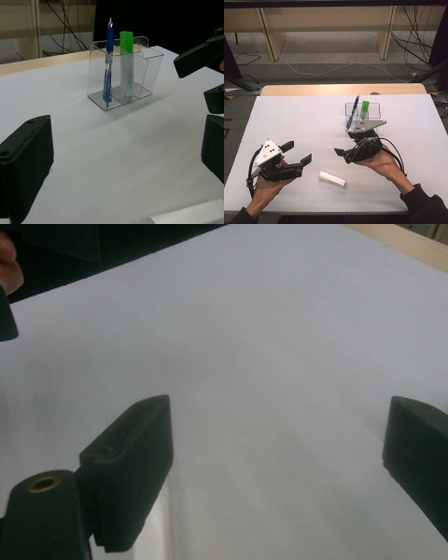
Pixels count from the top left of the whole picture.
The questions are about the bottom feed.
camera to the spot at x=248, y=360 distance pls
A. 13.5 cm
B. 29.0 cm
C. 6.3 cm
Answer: B
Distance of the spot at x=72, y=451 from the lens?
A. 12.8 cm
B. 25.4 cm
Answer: B
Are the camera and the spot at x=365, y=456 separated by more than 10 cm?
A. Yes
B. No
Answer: A
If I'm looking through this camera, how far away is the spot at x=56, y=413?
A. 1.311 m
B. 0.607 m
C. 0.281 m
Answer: C
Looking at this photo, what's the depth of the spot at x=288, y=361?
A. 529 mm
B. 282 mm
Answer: B
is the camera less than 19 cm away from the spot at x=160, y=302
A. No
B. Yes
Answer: A
